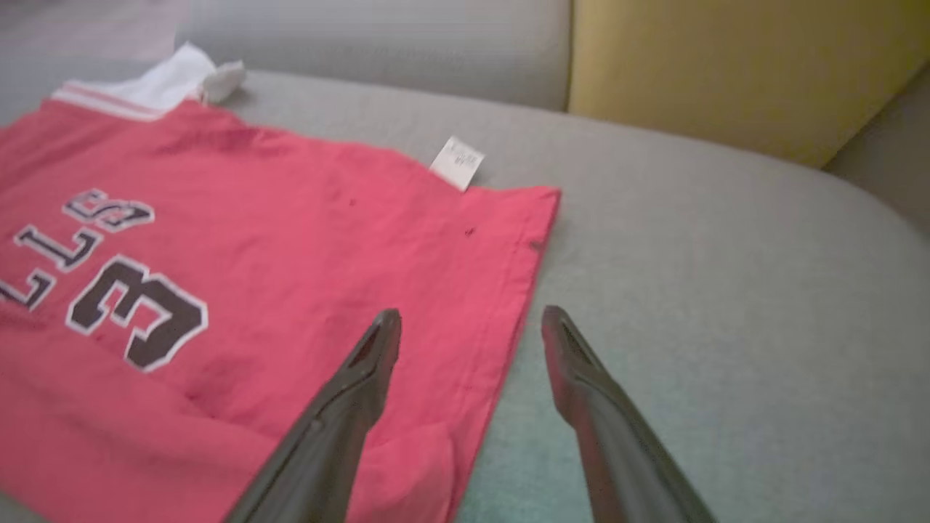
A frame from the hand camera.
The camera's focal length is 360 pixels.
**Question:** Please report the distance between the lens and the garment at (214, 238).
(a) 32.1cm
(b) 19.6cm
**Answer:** b

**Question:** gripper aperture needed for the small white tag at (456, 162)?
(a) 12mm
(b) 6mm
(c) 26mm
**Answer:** c

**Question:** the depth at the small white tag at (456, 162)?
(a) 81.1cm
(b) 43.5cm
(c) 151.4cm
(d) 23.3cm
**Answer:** d

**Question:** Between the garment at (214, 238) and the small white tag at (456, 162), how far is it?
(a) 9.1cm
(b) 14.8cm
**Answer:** b

